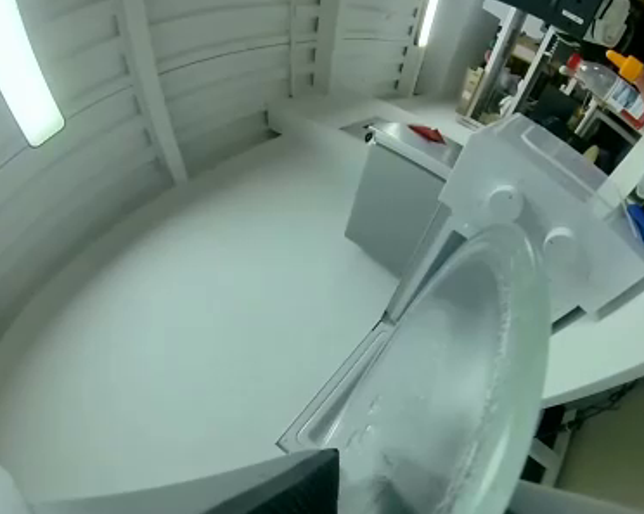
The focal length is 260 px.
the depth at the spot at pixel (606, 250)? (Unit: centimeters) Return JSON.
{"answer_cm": 18.6}

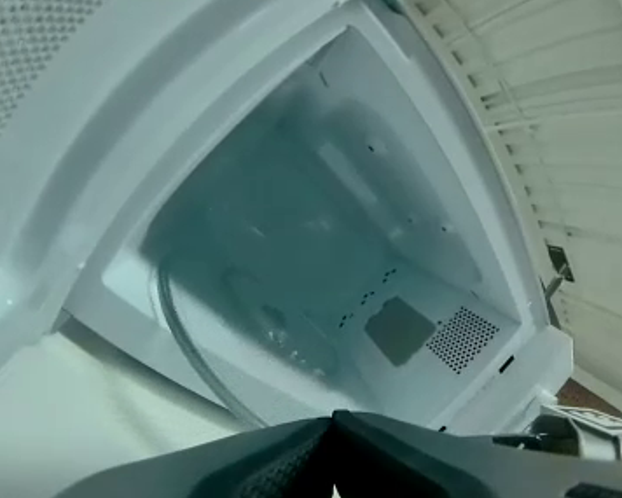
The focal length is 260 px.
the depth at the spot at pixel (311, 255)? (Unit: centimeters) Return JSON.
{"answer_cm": 40.8}

